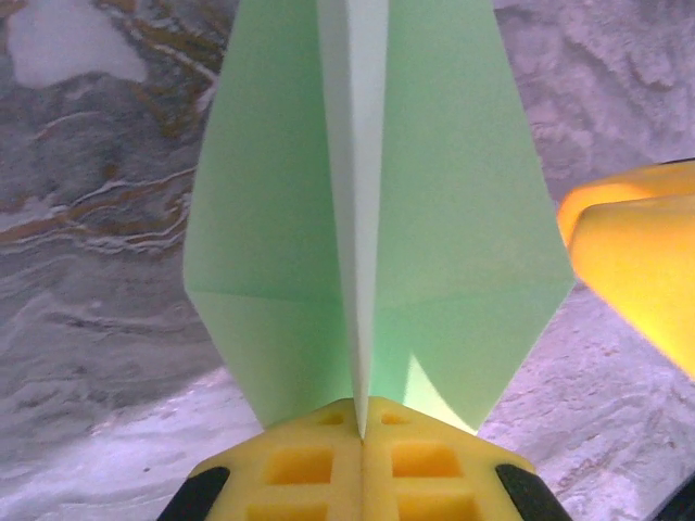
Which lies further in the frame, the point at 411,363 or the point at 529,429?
the point at 529,429

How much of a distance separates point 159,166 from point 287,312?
0.143 ft

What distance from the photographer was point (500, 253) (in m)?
0.076

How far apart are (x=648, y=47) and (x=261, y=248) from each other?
0.619 feet

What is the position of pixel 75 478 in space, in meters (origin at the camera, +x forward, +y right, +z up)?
(0.095, -0.063, -0.049)

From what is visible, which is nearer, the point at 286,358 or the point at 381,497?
the point at 381,497

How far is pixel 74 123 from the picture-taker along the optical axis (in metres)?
0.082

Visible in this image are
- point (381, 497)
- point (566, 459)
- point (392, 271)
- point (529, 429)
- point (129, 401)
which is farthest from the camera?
point (566, 459)

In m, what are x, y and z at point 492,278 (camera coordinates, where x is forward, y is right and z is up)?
(0.077, 0.025, -0.003)

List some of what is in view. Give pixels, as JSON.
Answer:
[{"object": "paper plane", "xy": [369, 217]}]

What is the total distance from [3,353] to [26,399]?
0.011 metres

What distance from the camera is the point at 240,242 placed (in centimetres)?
7.8

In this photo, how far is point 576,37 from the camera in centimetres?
15.0

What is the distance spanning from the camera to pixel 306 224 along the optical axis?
0.077 metres

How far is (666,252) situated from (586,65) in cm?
10.6

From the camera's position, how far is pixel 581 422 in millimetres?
210

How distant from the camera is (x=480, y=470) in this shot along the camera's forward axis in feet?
0.201

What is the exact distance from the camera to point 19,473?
0.089 metres
